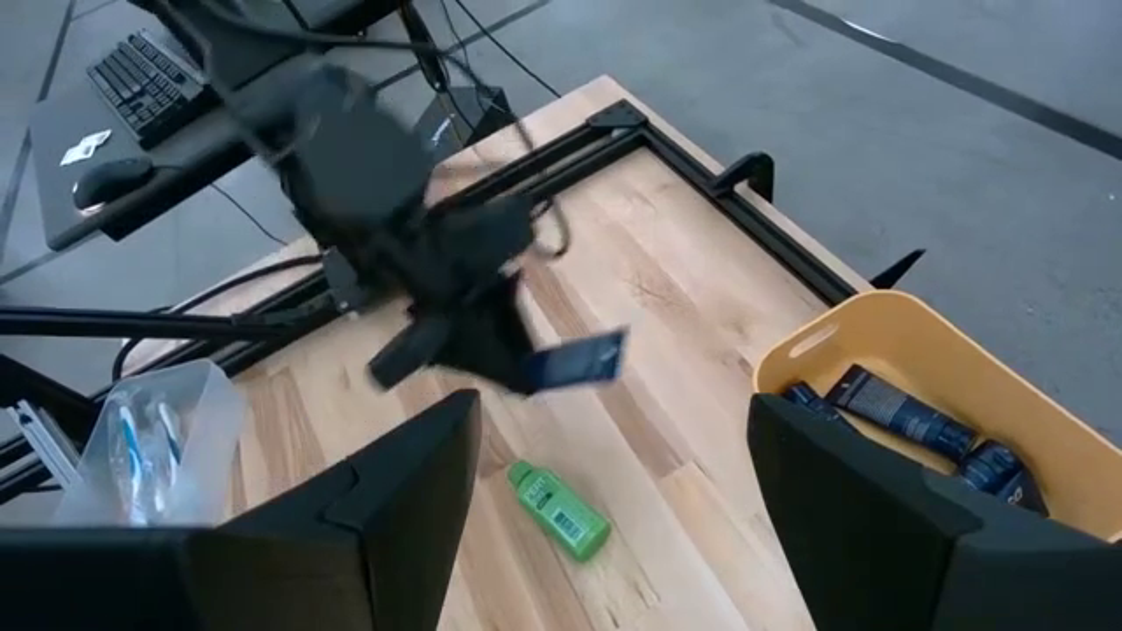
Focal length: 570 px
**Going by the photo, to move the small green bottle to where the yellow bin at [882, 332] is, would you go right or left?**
right

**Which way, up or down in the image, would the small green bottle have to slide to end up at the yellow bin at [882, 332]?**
up

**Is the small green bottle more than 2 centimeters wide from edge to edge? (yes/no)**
yes

